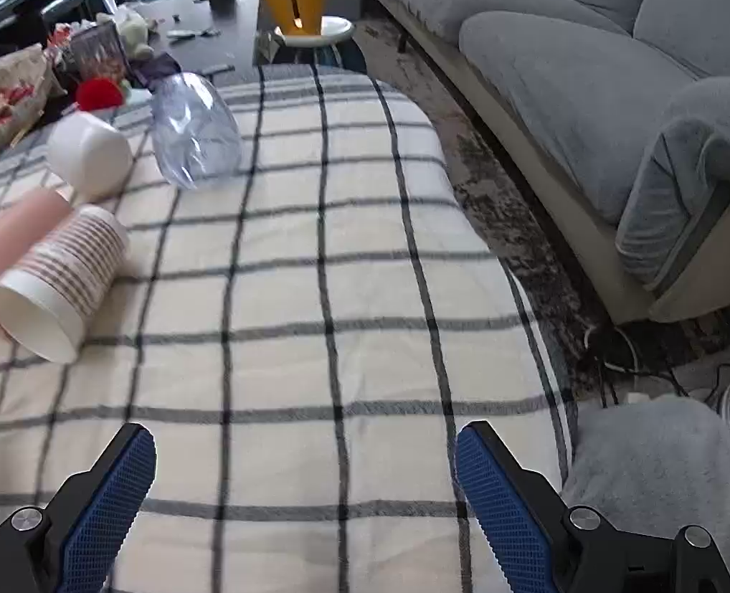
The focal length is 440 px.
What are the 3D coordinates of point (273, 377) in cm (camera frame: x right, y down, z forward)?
(-4.9, 4.4, 23.3)

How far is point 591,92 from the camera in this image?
622 mm

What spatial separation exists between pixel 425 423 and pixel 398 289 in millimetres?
86

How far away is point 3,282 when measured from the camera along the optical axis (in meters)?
0.187

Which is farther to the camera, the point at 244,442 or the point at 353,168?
the point at 353,168

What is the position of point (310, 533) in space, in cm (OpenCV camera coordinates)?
(-2.3, 10.9, 18.3)

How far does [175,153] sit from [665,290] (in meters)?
0.609

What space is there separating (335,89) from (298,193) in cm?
17.3

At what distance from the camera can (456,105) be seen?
1358 millimetres

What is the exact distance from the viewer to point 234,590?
163 mm

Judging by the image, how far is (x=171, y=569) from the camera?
166mm

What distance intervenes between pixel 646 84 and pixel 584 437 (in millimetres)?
798

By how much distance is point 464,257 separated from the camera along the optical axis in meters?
0.285

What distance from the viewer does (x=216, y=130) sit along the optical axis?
11.93 inches

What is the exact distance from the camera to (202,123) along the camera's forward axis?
0.301 meters

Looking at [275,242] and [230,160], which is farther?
[230,160]

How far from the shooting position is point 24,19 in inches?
61.84

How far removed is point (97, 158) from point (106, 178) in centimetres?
2.1

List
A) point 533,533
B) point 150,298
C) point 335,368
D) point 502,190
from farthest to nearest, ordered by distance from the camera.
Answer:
point 502,190 → point 150,298 → point 335,368 → point 533,533

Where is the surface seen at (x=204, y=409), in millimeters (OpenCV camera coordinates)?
(-85, 61, 220)

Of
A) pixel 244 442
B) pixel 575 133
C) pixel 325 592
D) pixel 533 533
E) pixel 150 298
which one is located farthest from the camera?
pixel 575 133

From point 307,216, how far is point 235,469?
18.1 cm

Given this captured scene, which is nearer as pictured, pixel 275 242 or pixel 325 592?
pixel 325 592
